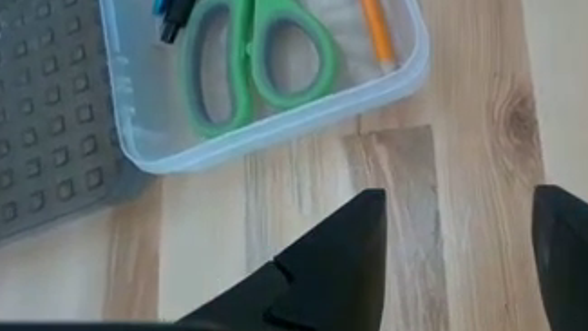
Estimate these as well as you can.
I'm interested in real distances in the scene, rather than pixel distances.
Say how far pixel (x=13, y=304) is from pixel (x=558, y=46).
11.1 inches
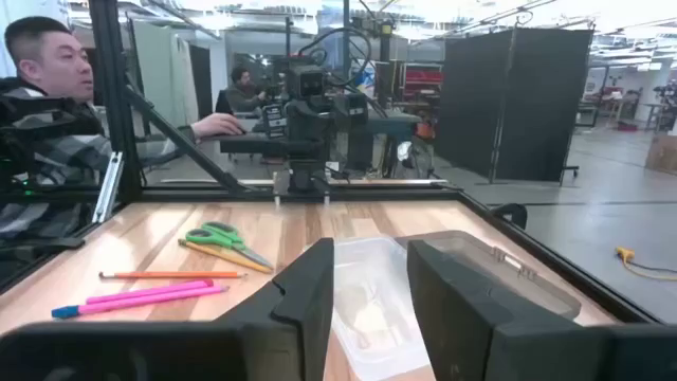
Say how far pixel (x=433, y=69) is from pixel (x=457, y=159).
51.9 inches
